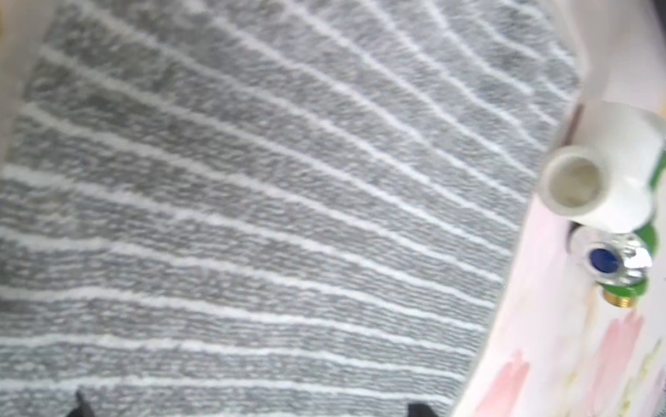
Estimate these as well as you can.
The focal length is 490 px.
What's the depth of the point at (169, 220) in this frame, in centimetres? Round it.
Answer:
13 centimetres
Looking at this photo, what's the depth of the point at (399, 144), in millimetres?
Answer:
187 millimetres
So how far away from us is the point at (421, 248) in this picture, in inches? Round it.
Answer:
9 inches
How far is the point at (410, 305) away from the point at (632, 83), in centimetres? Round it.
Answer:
21 centimetres
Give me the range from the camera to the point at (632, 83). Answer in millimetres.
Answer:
330 millimetres
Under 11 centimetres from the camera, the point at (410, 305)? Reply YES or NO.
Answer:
NO
